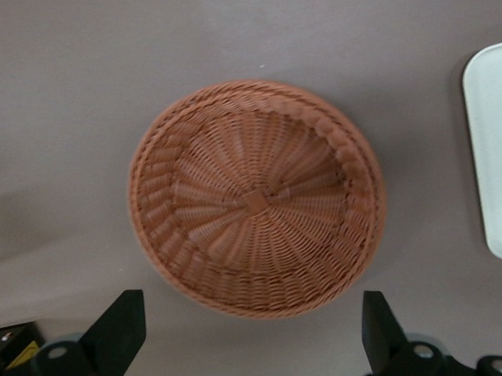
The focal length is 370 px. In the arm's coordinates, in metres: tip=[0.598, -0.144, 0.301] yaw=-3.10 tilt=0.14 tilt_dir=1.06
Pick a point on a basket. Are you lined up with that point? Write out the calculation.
Basket: pixel (257, 194)
Where the gripper would land: (290, 153)
Offset right in the picture ~ -0.041 m
Offset up in the picture ~ -0.050 m
Picture right, in the arm's axes = (cos(yaw), sin(yaw)) = (cos(-3.10), sin(-3.10)) = (-0.999, -0.042)
Picture up, in the arm's axes = (-sin(yaw), cos(yaw)) = (0.042, -0.999)
Move = offset right * picture right + offset up * picture up = -0.041 * (-0.999, -0.042) + (-0.050) * (0.042, -0.999) = (0.039, 0.052) m
Goal = tip + move = (0.598, -0.144) + (0.039, 0.052) = (0.637, -0.092) m
Distance to move = sqrt(0.039**2 + 0.052**2) = 0.065 m
Lined up (within 0.02 m)? 0.065 >= 0.02, so no
